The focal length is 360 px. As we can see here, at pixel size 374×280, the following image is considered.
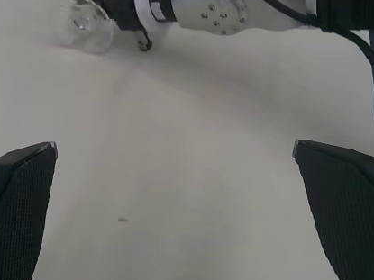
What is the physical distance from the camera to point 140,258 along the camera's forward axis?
210mm

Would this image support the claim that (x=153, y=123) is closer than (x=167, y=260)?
No

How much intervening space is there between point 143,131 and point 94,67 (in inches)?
4.16

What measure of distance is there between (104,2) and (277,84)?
0.658 ft

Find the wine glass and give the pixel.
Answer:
[81,21]

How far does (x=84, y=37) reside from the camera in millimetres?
367

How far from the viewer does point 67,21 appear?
0.36m

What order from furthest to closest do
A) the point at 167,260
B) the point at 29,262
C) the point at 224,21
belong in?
the point at 224,21, the point at 167,260, the point at 29,262

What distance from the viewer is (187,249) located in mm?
222

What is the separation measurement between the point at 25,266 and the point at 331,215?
71 millimetres

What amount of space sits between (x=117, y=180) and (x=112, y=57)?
172 mm

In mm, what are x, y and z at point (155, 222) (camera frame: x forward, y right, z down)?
(232, -21, 53)

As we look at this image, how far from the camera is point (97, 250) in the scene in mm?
208

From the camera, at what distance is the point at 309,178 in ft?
0.32

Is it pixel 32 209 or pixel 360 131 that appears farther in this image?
pixel 360 131

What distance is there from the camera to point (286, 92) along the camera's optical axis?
38.4cm

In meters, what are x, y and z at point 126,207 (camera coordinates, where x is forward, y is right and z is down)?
(0.237, -0.041, 0.045)

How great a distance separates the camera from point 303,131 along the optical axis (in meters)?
0.34
